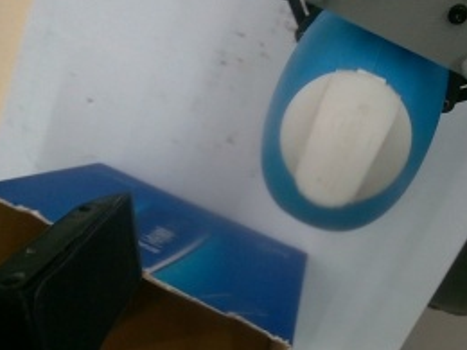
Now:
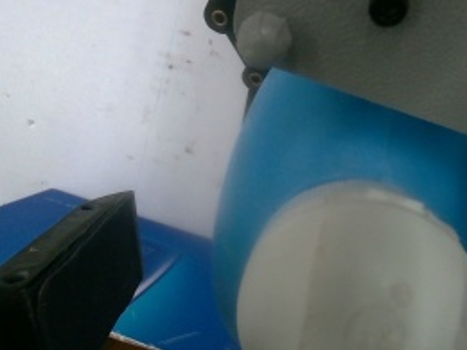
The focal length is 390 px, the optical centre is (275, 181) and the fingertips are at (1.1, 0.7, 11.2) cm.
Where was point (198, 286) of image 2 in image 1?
[230, 259]
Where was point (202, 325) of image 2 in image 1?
[233, 289]
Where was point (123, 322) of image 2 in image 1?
[168, 275]
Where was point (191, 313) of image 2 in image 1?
[225, 278]
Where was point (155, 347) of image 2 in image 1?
[197, 299]
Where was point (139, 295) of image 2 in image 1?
[180, 257]
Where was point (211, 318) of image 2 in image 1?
[239, 285]
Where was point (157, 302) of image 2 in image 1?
[196, 265]
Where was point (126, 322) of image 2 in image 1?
[171, 276]
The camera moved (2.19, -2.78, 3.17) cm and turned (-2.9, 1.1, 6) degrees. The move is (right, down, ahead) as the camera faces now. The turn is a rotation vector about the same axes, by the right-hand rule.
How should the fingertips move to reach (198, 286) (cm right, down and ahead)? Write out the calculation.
Match in image 1: (230, 259)
Lens distortion: small
Corrected for the turn = (230, 259) rotated by (2.9, -1.1, -6) degrees = (230, 243)
Parallax in y = 243 - 286 = -43 px
Pixels from centre = 243 - 181 = 62 px
Depth = (focal length · move down - pixels from centre · move ahead) / parallax = (390 · (-2.78) - 62 · 3.17) / (-43) = (-1084.2 - 196.54) / (-43) = -1280.74 / (-43) = 29.8 cm
Right of the camera = (x - centre x) · depth / focal length = (198 - 275) · 29.8 / 390 = -5.9 cm
Down from the camera = (y - centre y) · depth / focal length = (286 - 181) · 29.8 / 390 = 8.0 cm
Offset = (right, down, depth) - fingertips = (-5.9, 8.0, 29.8) - (1.1, 0.7, 11.2) = (-7.0, 7.3, 18.6) cm
Between the fingers? no
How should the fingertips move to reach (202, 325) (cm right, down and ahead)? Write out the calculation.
Match in image 1: (233, 289)
Lens distortion: small
Corrected for the turn = (233, 289) rotated by (2.9, -1.1, -6) degrees = (236, 272)
Parallax in y = 272 - 325 = -53 px
Pixels from centre = 272 - 181 = 91 px
Depth = (focal length · move down - pixels from centre · move ahead) / parallax = (390 · (-2.78) - 91 · 3.17) / (-53) = (-1084.2 - 288.47) / (-53) = -1372.67 / (-53) = 25.9 cm
Right of the camera = (x - centre x) · depth / focal length = (202 - 275) · 25.9 / 390 = -4.8 cm
Down from the camera = (y - centre y) · depth / focal length = (325 - 181) · 25.9 / 390 = 9.6 cm
Offset = (right, down, depth) - fingertips = (-4.8, 9.6, 25.9) - (1.1, 0.7, 11.2) = (-5.9, 8.9, 14.7) cm
Between the fingers? no
